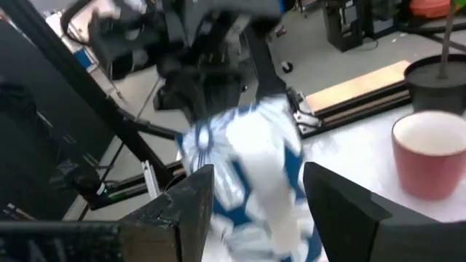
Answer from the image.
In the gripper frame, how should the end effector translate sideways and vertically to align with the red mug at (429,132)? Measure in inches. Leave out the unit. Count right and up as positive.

(10.7, -2.5)

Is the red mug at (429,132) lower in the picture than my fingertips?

no

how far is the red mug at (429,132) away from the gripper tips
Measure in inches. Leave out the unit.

14.0

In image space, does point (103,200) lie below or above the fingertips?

below

